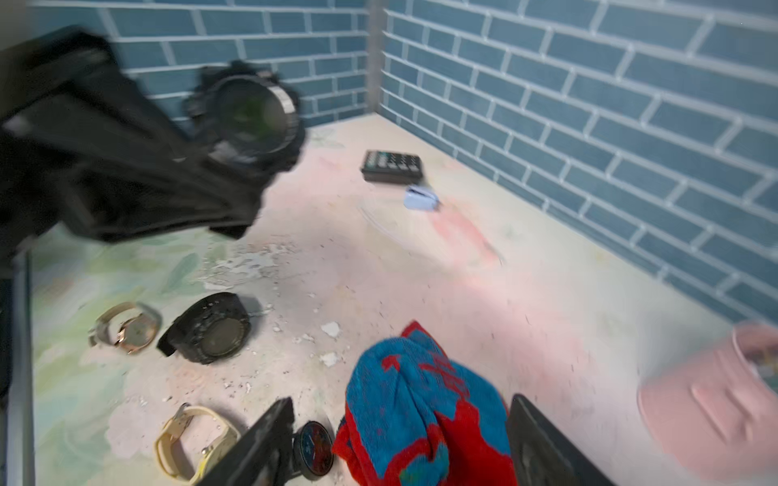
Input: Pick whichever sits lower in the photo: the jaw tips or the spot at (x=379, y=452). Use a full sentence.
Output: In the photo, the spot at (x=379, y=452) appears lower than the jaw tips.
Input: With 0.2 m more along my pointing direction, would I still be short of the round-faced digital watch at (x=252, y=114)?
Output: No.
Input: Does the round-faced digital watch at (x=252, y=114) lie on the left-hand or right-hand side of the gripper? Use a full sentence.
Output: To line up with the round-faced digital watch at (x=252, y=114), the gripper must shift left.
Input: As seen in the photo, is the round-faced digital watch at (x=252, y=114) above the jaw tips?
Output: Yes.
